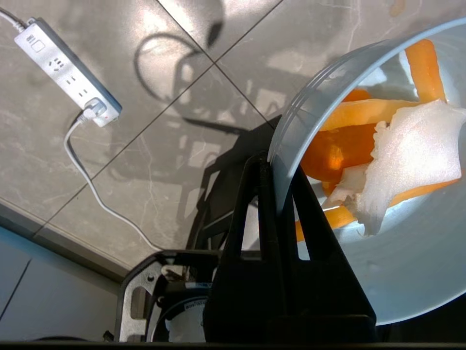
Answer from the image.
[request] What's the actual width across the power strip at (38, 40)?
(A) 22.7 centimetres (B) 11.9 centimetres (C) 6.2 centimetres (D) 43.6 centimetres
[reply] (C)
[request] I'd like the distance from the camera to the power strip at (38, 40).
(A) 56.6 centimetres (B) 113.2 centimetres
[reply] (A)
